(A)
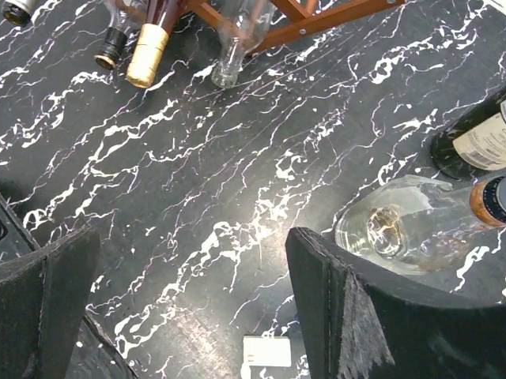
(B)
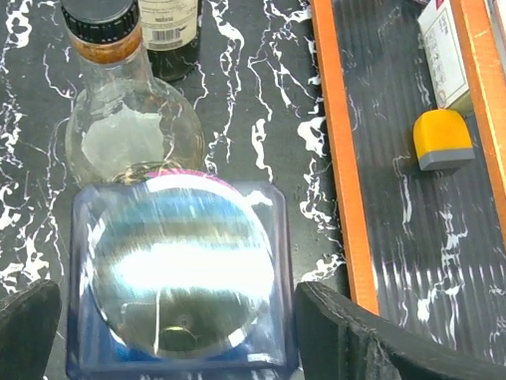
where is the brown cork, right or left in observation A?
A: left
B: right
B
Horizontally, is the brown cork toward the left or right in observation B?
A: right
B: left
B
